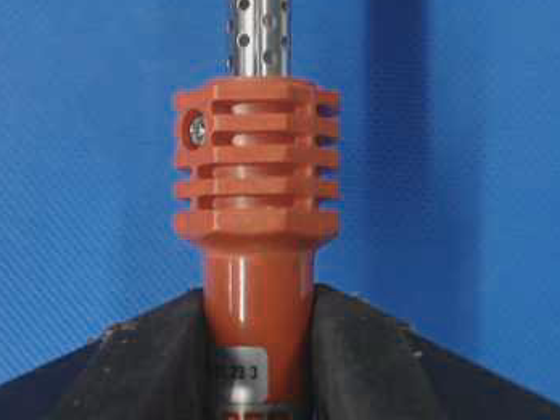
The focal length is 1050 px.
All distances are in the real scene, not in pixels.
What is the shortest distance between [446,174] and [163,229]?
0.055 m

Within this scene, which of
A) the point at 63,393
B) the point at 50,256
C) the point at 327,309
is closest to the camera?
the point at 63,393

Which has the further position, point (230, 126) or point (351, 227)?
point (351, 227)

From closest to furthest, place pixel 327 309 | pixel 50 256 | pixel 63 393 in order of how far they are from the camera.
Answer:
1. pixel 63 393
2. pixel 327 309
3. pixel 50 256

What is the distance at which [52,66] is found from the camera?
7.72 inches

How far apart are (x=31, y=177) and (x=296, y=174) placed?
67 mm

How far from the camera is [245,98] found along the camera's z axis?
147 mm

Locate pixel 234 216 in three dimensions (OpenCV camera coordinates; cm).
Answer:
(-0.6, 0.1, 14.6)

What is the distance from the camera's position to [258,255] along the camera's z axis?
0.149 meters

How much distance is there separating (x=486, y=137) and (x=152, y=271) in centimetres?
6.8

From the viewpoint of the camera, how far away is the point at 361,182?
200 mm

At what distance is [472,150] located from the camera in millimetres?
201

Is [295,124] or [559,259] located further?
[559,259]

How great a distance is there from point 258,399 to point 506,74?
0.088m

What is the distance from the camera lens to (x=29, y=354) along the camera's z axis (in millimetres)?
195

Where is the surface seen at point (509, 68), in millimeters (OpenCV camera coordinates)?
(43, -27, 201)

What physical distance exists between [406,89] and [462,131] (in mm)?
13

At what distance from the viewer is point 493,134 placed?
20.1 cm

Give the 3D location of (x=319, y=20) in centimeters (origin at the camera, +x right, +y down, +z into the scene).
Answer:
(0.7, -3.6, 20.0)

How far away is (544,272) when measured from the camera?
201 mm

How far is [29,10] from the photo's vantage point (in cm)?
19.6

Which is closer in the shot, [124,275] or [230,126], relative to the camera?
[230,126]
